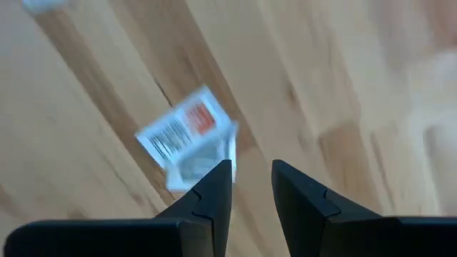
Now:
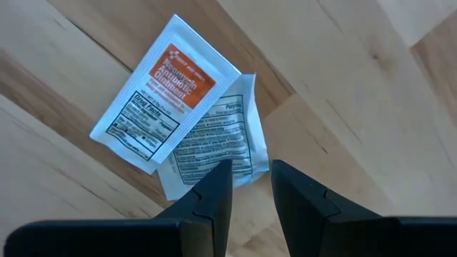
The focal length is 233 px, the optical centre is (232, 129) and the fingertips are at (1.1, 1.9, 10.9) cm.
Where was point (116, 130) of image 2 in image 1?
[154, 139]
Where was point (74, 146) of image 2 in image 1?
[123, 143]
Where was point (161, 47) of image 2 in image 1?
[195, 101]
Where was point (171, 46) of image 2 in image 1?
[201, 102]
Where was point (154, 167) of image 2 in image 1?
[167, 164]
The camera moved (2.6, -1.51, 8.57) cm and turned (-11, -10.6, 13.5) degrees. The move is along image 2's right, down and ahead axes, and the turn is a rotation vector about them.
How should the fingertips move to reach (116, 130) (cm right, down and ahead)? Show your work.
Match in image 1: (154, 139)
Lens distortion: small
Without the rotation = (154, 139) rotated by (11, 10.6, -13.5) degrees = (198, 107)
Shift in x = 198 - 116 = 82 px
Pixels from centre = 198 - 232 = -34 px
Depth = (focal length * move right - pixels from centre * move ahead) / shift = (233 * 2.6 - (-34) * 8.57) / 82 = (605.8 - (-291.38)) / 82 = 897.18 / 82 = 10.9 cm
Right of the camera = (x - centre x) * depth / focal length = (116 - 232) * 10.9 / 233 = -5.4 cm
Down from the camera = (y - centre y) * depth / focal length = (130 - 129) * 10.9 / 233 = 0.0 cm
Offset = (right, down, depth) - fingertips = (-5.4, 0.0, 10.9) - (1.1, 1.9, 10.9) = (-6.5, -1.9, 0.0) cm
Between the fingers? no
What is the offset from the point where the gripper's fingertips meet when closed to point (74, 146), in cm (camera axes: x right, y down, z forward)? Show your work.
Match in image 1: (123, 143)
Lens distortion: small
Without the rotation = (123, 143) rotated by (11, 10.6, -13.5) degrees = (172, 118)
Shift in x = 172 - 74 = 98 px
Pixels from centre = 172 - 232 = -60 px
Depth = (focal length * move right - pixels from centre * move ahead) / shift = (233 * 2.6 - (-60) * 8.57) / 98 = (605.8 - (-514.2)) / 98 = 1120 / 98 = 11.4 cm
Right of the camera = (x - centre x) * depth / focal length = (74 - 232) * 11.4 / 233 = -7.7 cm
Down from the camera = (y - centre y) * depth / focal length = (146 - 129) * 11.4 / 233 = 0.8 cm
Offset = (right, down, depth) - fingertips = (-7.7, 0.8, 11.4) - (1.1, 1.9, 10.9) = (-8.8, -1.1, 0.5) cm
Between the fingers? no
